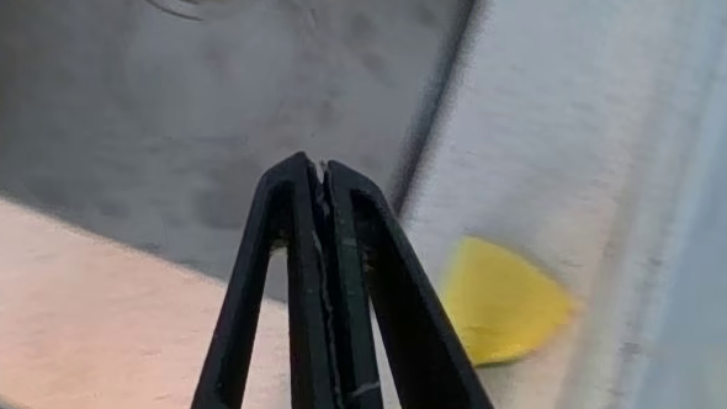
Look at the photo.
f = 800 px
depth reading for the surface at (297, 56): 0.68m.
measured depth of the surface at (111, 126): 0.66m.
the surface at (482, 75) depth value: 0.45m.
